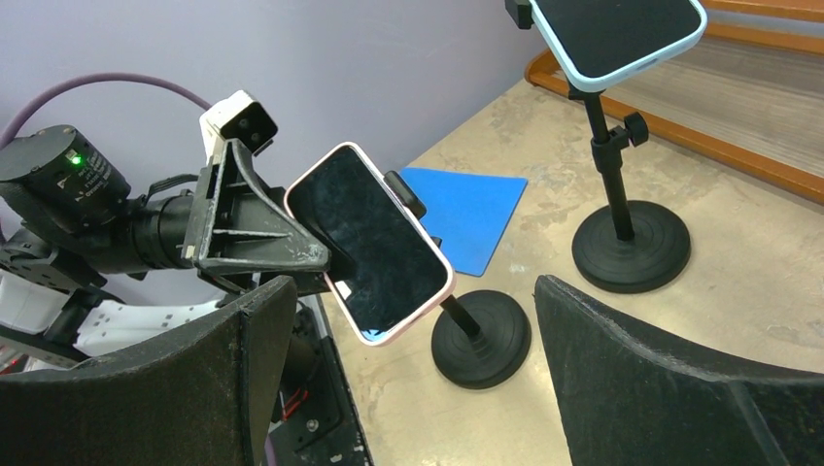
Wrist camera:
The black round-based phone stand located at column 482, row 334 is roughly 11.0 centimeters across.
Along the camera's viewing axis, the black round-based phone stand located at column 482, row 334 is 44.5 centimeters out.
